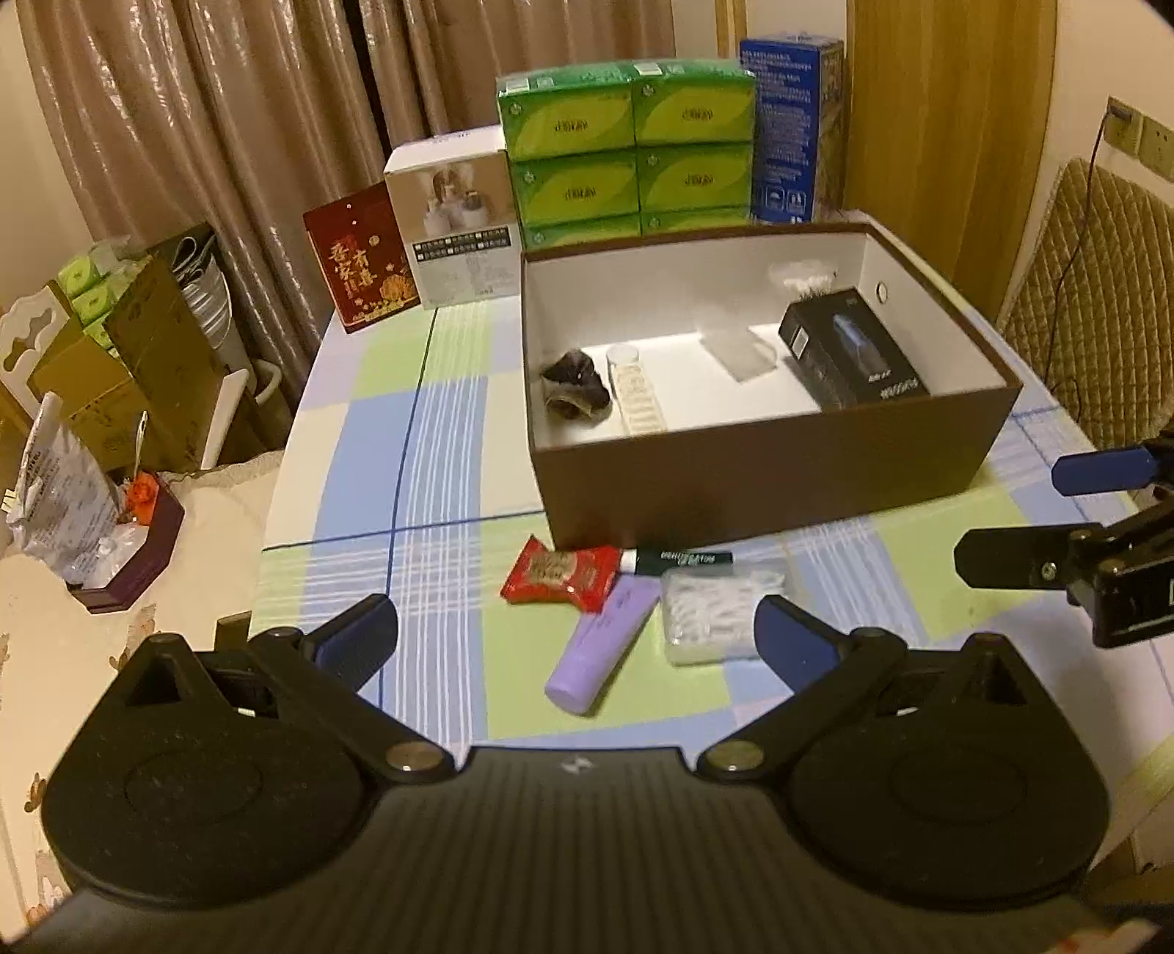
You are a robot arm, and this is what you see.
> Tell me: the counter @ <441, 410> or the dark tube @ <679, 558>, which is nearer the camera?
dark tube
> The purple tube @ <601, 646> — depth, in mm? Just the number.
308
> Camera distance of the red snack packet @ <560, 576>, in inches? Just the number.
13.4
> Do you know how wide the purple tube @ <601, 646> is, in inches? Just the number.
1.3
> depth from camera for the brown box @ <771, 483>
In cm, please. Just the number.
32.6
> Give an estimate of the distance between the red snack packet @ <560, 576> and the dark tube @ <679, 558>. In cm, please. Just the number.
8.0
